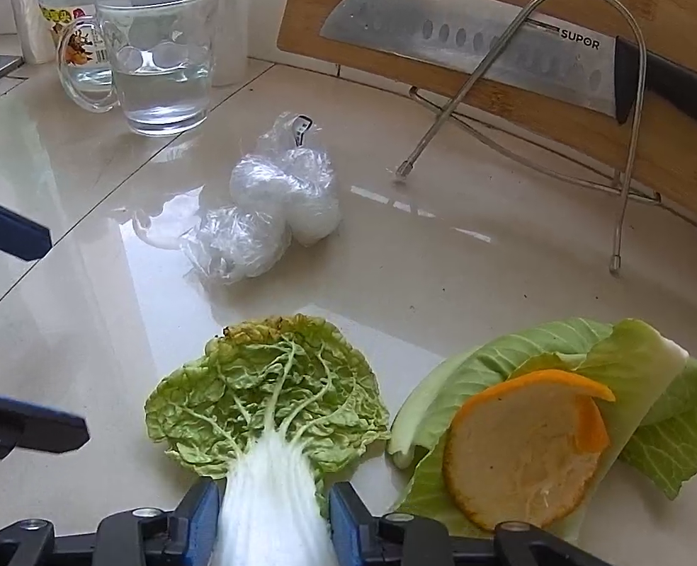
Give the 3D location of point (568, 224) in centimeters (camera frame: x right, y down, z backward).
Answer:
(14.5, -4.2, -32.6)

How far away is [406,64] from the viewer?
301 mm

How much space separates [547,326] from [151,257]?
0.19 meters

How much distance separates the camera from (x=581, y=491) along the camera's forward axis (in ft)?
0.59

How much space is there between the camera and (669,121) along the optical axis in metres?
0.26

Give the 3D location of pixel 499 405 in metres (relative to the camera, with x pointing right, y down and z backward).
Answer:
(0.050, 0.038, -0.165)

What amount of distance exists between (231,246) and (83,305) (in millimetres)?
77

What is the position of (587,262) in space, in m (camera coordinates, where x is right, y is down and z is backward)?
(0.147, -0.017, -0.302)

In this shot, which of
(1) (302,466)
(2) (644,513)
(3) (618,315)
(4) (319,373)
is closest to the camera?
(1) (302,466)

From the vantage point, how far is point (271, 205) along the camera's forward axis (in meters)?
0.24

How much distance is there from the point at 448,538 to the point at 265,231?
0.18 meters

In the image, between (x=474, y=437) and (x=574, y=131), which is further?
(x=574, y=131)

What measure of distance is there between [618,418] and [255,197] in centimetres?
18.0

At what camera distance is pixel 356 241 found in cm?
28.2

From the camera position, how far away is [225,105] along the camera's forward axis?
371 millimetres

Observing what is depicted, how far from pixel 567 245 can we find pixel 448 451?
189mm

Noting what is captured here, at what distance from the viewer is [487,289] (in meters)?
0.27

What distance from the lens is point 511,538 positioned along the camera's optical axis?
82 mm

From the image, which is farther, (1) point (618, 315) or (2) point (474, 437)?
(1) point (618, 315)

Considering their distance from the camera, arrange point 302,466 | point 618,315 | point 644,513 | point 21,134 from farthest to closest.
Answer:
point 21,134 > point 618,315 > point 644,513 > point 302,466

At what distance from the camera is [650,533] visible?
0.19 metres

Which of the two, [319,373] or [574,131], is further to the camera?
[574,131]

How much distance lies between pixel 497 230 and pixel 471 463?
170 mm
